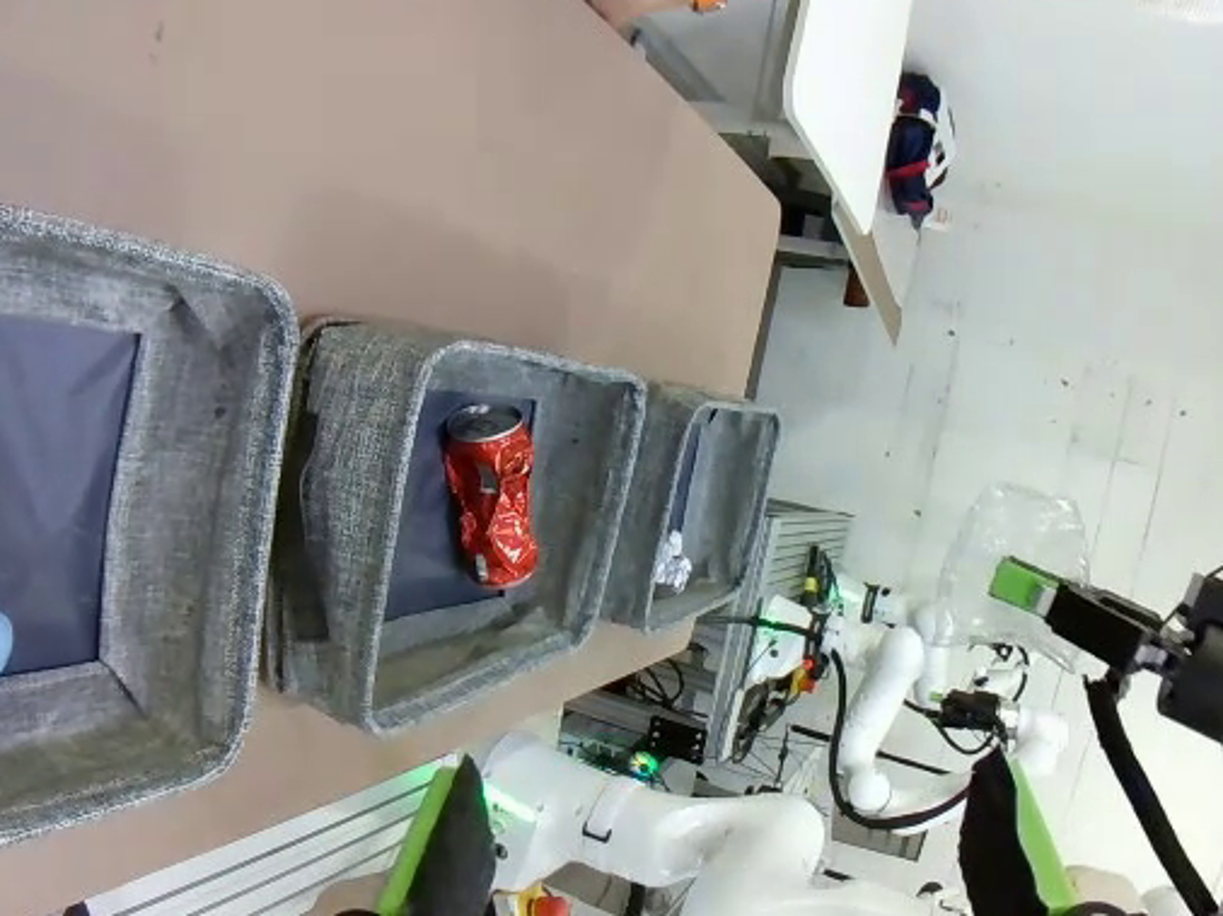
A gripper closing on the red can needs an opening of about 2.0 inches.
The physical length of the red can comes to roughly 5.0 inches.
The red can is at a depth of 21.8 inches.
